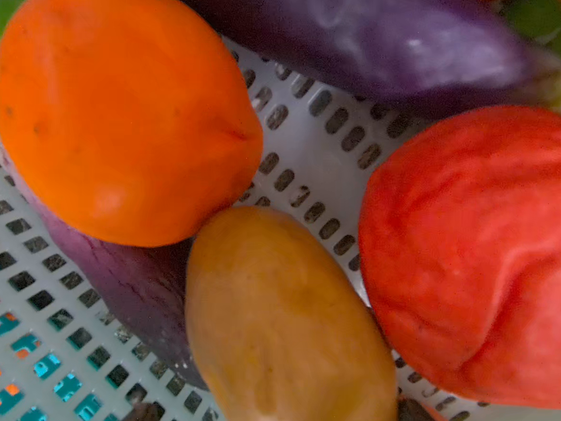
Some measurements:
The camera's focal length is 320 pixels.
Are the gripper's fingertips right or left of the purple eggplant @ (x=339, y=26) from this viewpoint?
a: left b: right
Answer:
a
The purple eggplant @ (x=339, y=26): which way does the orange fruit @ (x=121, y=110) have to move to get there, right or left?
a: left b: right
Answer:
b
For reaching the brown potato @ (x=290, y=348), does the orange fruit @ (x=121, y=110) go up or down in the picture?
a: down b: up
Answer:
a
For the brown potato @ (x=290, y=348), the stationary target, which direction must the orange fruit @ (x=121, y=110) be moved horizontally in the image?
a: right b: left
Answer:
a
